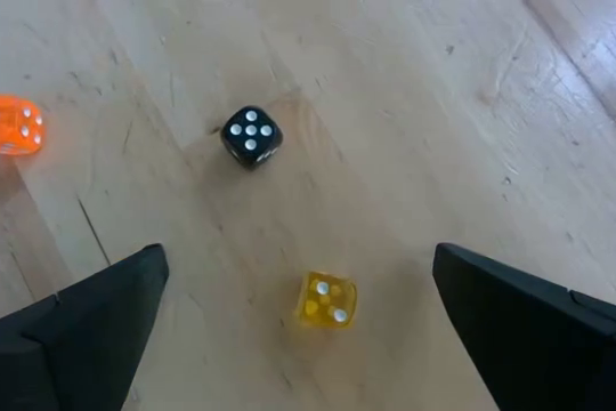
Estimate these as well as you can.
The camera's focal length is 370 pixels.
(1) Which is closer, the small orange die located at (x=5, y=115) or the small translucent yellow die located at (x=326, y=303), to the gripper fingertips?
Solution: The small translucent yellow die.
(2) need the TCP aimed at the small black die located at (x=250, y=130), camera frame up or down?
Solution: Up.
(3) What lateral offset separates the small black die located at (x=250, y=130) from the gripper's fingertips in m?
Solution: Left 0.017 m.
